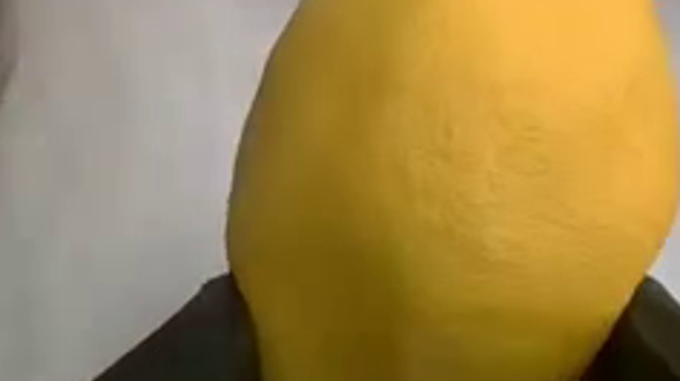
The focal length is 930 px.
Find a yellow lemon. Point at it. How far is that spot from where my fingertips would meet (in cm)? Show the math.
Where the fingertips would meet: pixel (413, 319), depth ~ 10.9 cm
Yellow lemon: pixel (457, 173), depth ~ 8.4 cm
Ahead = object depth - fingertip depth = 8.4 - 10.9 = -2.5 cm
Right of the fingertips ~ 0.2 cm
Down from the fingertips ~ -1.7 cm
Distance = sqrt(ahead**2 + right**2 + down**2) = sqrt((-2.5)**2 + 0.2**2 + (-1.7)**2) = 3.0 cm
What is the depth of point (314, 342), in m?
0.10
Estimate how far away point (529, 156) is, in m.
0.09
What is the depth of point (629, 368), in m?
0.09
